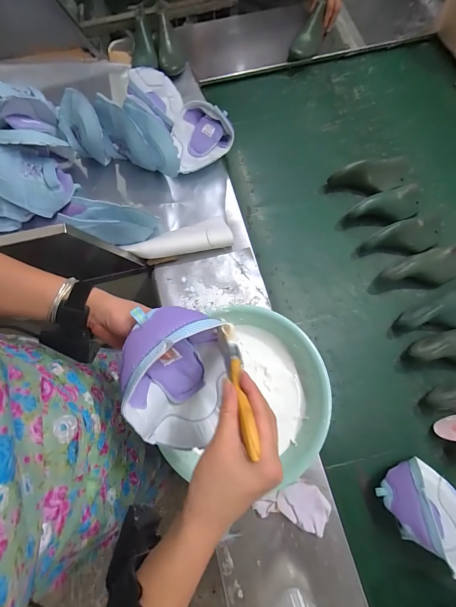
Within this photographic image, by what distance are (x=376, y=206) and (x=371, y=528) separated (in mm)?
695

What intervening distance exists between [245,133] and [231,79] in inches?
8.09

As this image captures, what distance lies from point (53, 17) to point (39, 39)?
0.076m

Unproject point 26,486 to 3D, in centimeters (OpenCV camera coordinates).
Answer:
(-15.2, 13.8, 21.7)

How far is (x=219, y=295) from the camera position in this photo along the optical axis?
0.667 m

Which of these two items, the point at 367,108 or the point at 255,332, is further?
the point at 367,108

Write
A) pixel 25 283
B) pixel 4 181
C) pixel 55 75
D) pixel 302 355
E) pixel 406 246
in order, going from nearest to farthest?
pixel 25 283 → pixel 302 355 → pixel 4 181 → pixel 406 246 → pixel 55 75

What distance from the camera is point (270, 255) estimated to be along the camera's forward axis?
2.367ft

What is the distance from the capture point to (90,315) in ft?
1.193

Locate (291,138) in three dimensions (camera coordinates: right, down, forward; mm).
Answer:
(181, -475, 828)

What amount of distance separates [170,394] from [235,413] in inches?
5.22

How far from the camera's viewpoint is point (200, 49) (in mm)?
884

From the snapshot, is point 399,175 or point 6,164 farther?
point 399,175

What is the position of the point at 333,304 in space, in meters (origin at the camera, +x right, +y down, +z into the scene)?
(0.250, 0.001, 0.683)

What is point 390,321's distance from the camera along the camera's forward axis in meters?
0.677

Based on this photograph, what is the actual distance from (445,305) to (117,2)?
1592 millimetres

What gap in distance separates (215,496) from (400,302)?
2.090 feet

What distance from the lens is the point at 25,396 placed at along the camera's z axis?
255 mm

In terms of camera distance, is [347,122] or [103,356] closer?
[103,356]

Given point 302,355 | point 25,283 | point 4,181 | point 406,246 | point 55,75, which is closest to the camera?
point 25,283

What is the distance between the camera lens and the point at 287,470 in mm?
487

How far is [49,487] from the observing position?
0.839 feet

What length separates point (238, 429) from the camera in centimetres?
26.6
